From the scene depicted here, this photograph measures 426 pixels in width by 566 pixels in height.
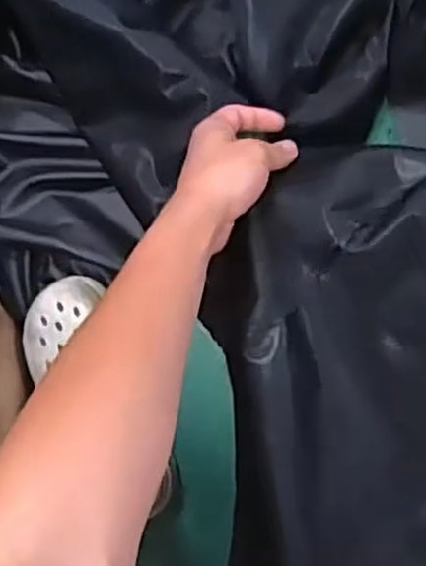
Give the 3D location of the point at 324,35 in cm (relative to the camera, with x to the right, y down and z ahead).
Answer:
(11.9, -26.3, 75.0)

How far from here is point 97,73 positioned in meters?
0.74

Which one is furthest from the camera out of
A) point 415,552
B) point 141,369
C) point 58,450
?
point 415,552

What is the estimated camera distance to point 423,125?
2.560ft

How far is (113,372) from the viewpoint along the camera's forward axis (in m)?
0.38

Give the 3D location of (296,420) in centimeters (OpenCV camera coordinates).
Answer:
(6.5, 10.6, 54.8)

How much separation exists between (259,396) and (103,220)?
35.7cm

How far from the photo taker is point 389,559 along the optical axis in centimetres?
54.7

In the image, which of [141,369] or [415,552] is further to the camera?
[415,552]

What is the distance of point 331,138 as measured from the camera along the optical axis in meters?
0.79

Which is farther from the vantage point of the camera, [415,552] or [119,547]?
[415,552]

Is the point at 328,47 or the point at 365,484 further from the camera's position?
the point at 328,47

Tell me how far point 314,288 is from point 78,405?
243 millimetres

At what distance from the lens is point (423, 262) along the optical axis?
1.722 ft

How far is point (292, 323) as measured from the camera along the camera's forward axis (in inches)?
21.70

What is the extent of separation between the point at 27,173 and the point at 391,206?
0.49 m

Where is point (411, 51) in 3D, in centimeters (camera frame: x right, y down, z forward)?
(22.7, -26.5, 79.8)

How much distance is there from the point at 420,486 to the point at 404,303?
0.14m

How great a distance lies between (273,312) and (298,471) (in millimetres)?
124

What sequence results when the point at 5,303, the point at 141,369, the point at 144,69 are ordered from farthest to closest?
the point at 5,303 → the point at 144,69 → the point at 141,369

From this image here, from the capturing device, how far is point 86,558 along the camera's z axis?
1.101 ft

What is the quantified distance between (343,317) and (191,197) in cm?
15.6

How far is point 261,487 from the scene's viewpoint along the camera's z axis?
56.2cm
